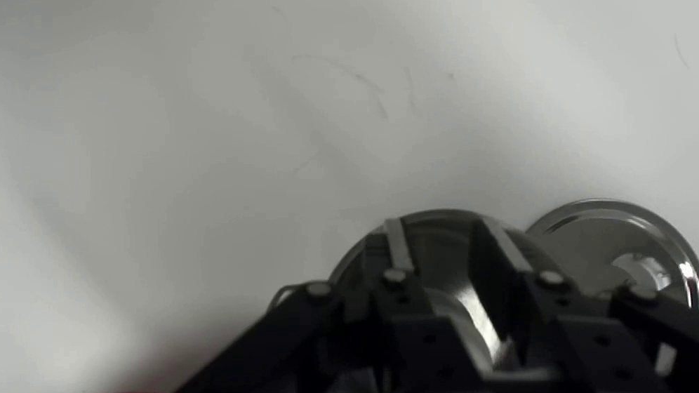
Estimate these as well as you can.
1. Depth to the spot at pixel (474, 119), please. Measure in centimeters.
Somewhere near 25.6 cm.
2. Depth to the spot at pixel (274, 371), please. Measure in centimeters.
Somewhere near 9.4 cm.
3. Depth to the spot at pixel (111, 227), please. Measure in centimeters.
Somewhere near 25.2 cm.
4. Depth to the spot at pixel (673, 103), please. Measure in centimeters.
Somewhere near 25.7 cm.
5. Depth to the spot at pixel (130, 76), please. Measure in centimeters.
Somewhere near 25.7 cm.
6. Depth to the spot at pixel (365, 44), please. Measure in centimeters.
Somewhere near 25.8 cm.
